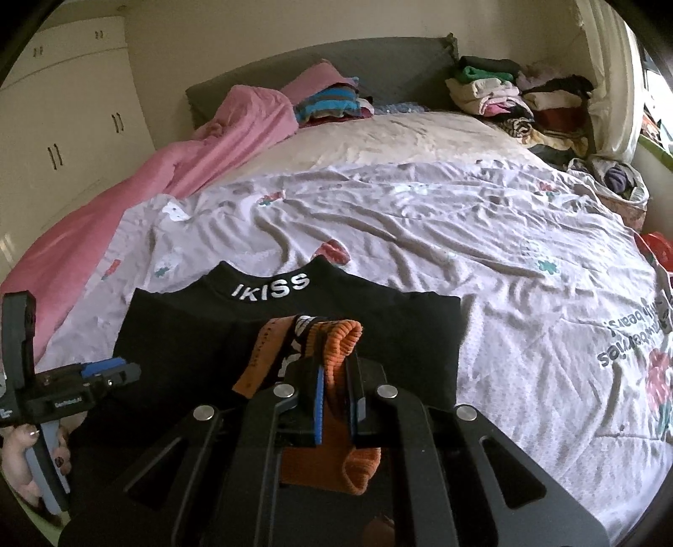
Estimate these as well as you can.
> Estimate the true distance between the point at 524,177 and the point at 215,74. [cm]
About 234.2cm, straight-line.
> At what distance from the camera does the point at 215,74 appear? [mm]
About 1518mm from the camera.
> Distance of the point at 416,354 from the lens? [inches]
I'd estimate 7.3in.
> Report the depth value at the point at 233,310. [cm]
I'd estimate 26.4cm.
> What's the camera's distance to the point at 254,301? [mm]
270mm or so.
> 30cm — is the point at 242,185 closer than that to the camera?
nope
